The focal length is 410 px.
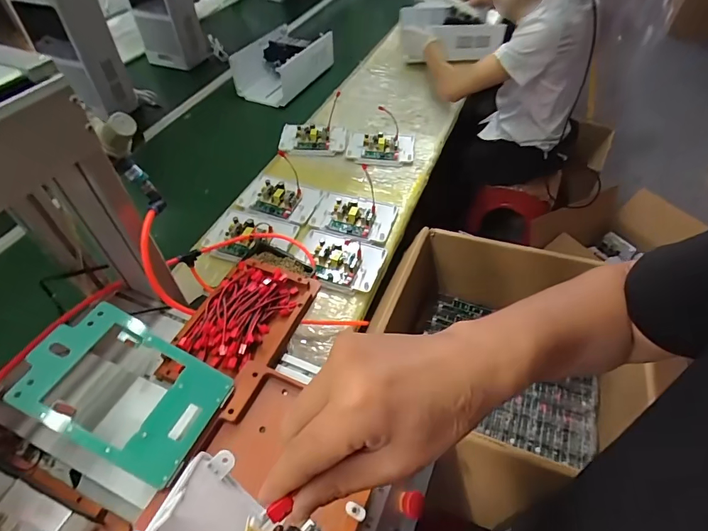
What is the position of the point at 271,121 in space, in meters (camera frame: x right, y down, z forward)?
(-0.284, -0.498, 1.421)

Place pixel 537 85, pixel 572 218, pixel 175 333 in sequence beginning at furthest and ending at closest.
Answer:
pixel 572 218
pixel 537 85
pixel 175 333

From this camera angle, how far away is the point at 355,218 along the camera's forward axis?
943mm

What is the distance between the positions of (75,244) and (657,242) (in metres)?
1.93

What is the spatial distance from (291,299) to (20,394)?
0.34 meters

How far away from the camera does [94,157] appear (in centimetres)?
46.0

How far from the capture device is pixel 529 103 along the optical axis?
1.19m

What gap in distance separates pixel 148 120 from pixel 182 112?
115 millimetres

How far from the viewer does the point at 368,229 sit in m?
0.94

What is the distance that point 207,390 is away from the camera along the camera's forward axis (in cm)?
47.6

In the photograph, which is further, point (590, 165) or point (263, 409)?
point (590, 165)

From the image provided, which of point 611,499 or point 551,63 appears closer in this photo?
point 611,499

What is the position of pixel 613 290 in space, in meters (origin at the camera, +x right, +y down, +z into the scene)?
(0.220, 0.022, 0.350)

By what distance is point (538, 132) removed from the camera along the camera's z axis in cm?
129.9

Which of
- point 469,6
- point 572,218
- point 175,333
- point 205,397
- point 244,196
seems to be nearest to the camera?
point 205,397

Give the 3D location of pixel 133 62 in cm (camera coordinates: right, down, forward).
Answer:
(-88.2, -80.9, 164.6)

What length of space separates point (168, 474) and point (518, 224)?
1518 millimetres

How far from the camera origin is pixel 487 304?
38.47 inches

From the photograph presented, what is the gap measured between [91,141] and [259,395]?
341 millimetres

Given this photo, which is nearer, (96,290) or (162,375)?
(162,375)

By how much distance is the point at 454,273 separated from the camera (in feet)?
3.08

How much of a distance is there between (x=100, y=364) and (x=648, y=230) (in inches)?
72.90

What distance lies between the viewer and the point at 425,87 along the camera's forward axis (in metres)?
1.32
